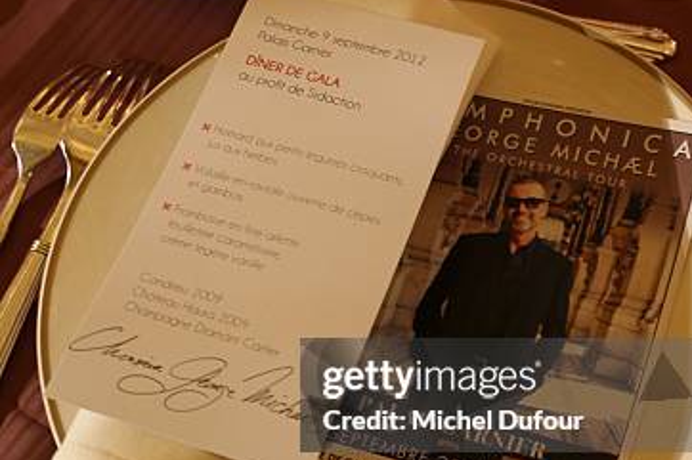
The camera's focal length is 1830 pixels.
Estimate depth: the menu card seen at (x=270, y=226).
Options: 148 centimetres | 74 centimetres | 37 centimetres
74 centimetres
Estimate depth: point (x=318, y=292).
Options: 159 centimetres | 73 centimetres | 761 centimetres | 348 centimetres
73 centimetres
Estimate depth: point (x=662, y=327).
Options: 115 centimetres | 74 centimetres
74 centimetres
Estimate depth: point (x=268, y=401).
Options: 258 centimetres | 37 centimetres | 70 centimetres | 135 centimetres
70 centimetres
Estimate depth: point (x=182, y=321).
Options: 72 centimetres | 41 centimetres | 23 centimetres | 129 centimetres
72 centimetres
